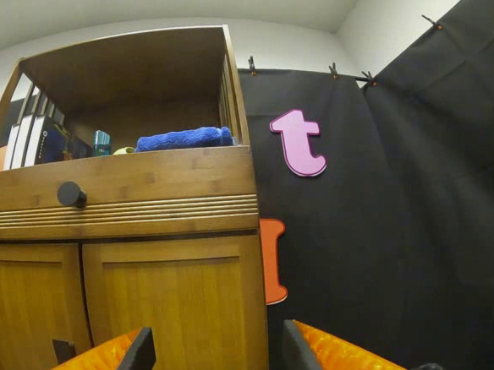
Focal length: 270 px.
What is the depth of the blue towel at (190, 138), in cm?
50.6
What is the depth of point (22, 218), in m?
0.40
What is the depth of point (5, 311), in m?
0.37
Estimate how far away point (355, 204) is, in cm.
88.4
